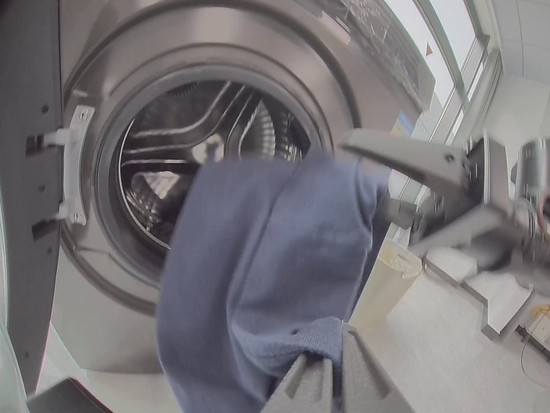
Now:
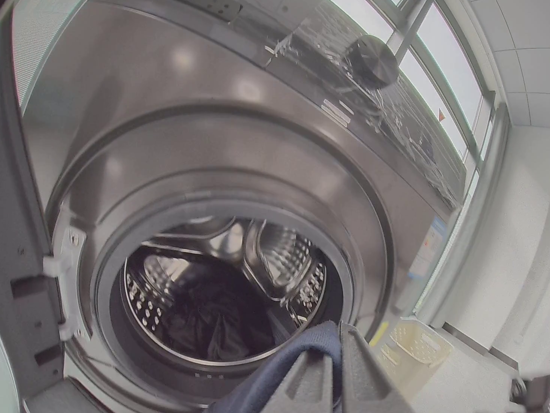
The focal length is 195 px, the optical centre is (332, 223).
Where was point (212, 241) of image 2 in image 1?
[194, 149]
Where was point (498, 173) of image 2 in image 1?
[484, 116]
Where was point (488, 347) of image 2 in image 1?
[460, 281]
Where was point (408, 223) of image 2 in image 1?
[375, 110]
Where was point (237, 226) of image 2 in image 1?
[218, 135]
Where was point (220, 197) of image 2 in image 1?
[213, 64]
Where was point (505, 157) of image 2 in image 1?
[492, 102]
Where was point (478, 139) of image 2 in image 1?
[466, 80]
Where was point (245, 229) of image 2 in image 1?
[226, 136]
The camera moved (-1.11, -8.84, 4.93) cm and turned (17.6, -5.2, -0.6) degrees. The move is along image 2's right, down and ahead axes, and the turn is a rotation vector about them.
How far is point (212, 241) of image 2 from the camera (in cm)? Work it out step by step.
Match in image 1: (194, 149)
Lens distortion: too large to triangulate
Depth by eye ≈ 40.3 cm
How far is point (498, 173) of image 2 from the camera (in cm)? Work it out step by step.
Match in image 1: (484, 116)
Lens distortion: too large to triangulate
Depth by eye ≈ 195.6 cm
